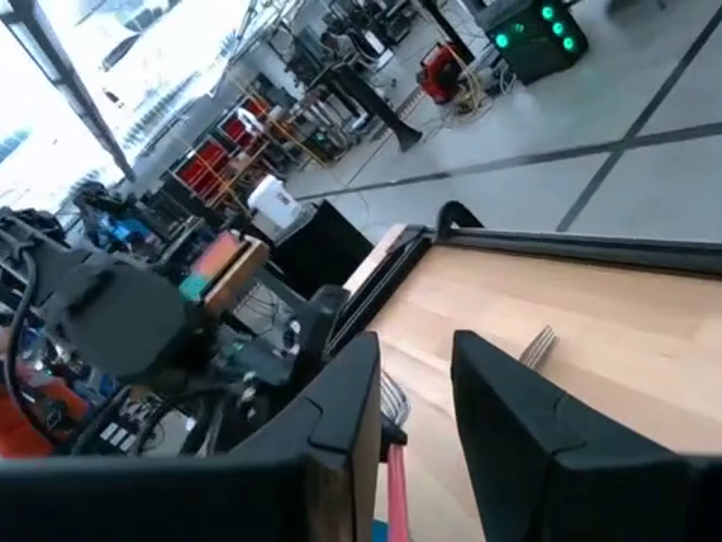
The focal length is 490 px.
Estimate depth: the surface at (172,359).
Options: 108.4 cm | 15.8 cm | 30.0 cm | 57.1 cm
30.0 cm
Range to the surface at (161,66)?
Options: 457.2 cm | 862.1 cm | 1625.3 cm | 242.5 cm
457.2 cm
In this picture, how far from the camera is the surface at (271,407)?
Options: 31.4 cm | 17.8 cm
31.4 cm
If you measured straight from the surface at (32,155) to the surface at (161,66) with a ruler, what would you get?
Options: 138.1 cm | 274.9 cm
138.1 cm
